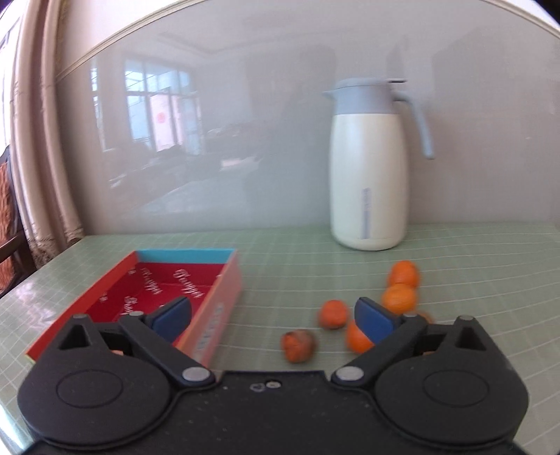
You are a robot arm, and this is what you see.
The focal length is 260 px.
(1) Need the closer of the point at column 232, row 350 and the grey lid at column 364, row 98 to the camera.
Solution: The point at column 232, row 350, I think.
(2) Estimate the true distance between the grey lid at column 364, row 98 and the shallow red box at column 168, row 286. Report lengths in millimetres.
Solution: It's about 392 millimetres.
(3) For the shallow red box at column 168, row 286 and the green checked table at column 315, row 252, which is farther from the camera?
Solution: The green checked table is the farther one.
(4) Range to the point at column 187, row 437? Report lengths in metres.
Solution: Close to 0.036 metres.
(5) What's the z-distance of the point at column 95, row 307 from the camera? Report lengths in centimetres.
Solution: It's 25.9 centimetres away.
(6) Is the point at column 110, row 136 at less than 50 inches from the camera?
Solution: yes
